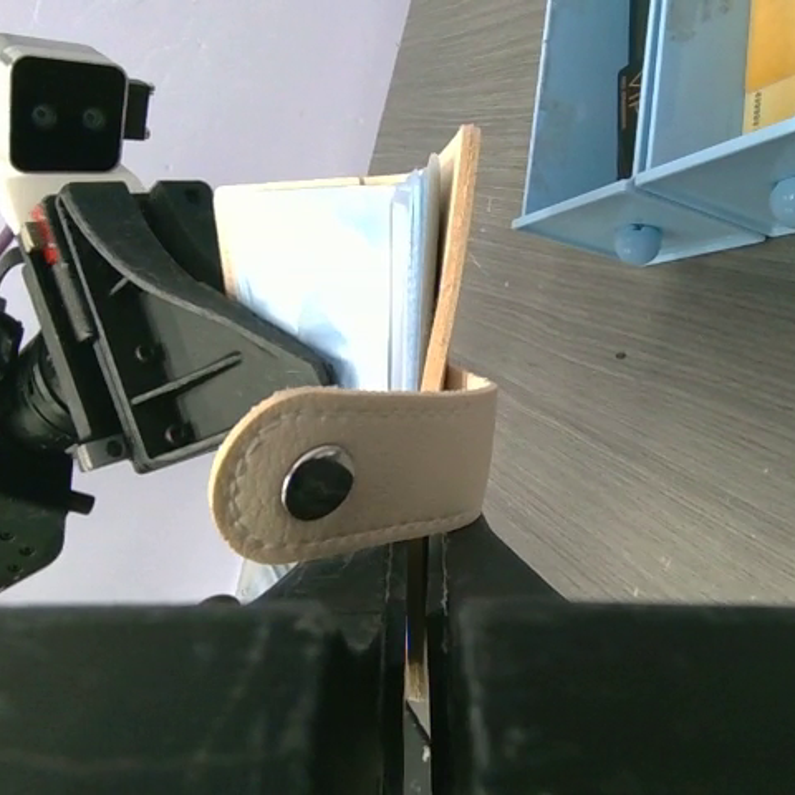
**Find: distance between gripper tips and the card holder at column 348, row 472. In mm, please. Digits only.**
69

